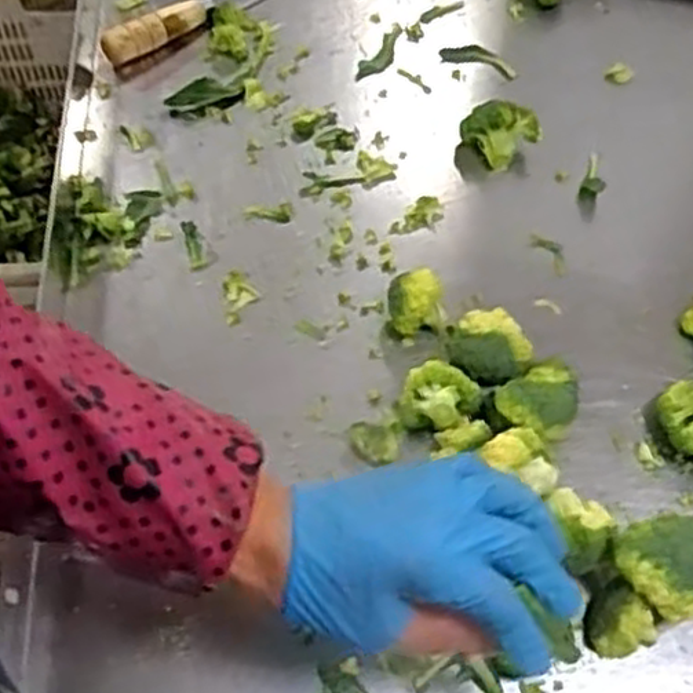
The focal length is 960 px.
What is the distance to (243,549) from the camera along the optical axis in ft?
1.395

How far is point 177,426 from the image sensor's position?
43.2 centimetres

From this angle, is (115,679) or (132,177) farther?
(132,177)

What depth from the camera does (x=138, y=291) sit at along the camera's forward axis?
0.639 m

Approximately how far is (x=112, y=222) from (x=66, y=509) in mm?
284

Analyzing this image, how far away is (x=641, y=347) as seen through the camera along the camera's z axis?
0.638 metres

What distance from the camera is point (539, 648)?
0.445 m

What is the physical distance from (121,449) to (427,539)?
136mm

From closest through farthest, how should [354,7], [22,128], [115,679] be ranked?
[115,679], [354,7], [22,128]

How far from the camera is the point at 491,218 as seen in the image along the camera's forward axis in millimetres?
680

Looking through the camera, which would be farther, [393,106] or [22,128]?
[22,128]

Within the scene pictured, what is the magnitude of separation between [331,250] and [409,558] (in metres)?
0.293

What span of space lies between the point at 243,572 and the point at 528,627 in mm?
130

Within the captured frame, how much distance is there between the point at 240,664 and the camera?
530mm

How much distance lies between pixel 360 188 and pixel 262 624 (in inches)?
12.06

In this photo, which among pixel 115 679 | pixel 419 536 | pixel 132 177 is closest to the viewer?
pixel 419 536

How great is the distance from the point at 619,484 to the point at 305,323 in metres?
0.222

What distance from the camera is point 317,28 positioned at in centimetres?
75.4

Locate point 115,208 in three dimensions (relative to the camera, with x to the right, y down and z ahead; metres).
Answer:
(-0.158, -0.095, 0.661)

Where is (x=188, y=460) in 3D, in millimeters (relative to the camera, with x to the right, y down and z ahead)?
(-69, 50, 427)

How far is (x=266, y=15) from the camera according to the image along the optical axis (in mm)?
752

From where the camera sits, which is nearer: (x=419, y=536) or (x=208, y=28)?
(x=419, y=536)

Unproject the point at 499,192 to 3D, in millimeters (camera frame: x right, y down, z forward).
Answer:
(112, -113, 694)
